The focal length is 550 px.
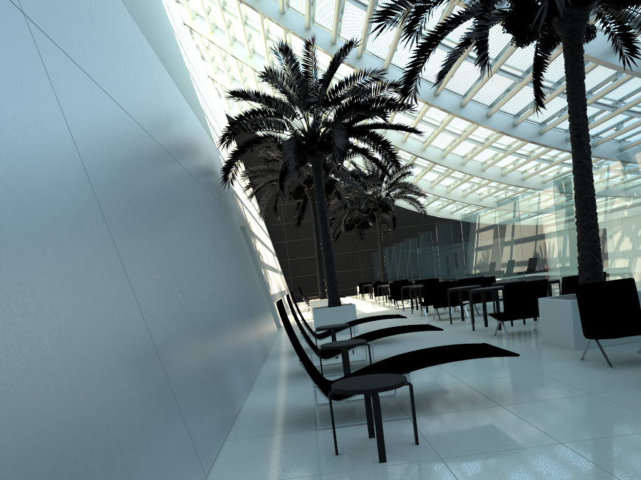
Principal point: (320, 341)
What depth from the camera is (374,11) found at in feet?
50.0

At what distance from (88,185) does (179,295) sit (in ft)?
5.19

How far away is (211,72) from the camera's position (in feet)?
97.2

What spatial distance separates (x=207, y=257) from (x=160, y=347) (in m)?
3.75

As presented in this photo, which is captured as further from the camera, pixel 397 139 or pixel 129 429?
pixel 397 139

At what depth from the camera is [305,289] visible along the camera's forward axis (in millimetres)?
37625

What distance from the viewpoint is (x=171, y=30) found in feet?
50.9

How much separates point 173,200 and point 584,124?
543 centimetres

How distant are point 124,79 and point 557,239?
24.5 feet

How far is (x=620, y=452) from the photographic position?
3.40 metres

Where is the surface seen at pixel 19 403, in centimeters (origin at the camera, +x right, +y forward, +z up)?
(-108, 196, -22)

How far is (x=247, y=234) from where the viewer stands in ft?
54.7

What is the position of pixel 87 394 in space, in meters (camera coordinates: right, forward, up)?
(-1.07, 2.51, -0.25)

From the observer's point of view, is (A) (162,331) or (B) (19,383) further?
(A) (162,331)

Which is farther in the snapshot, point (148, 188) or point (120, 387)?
point (148, 188)

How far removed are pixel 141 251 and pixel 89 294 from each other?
1.38m

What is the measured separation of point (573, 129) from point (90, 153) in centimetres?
626

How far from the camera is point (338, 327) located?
888 centimetres

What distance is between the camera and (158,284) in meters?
4.40

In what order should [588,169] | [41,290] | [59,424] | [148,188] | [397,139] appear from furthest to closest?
[397,139] → [588,169] → [148,188] → [41,290] → [59,424]

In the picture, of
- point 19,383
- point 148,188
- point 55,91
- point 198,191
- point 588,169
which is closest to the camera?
point 19,383

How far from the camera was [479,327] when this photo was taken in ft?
35.3

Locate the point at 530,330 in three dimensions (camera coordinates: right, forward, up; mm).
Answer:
(3591, 9331, 179)
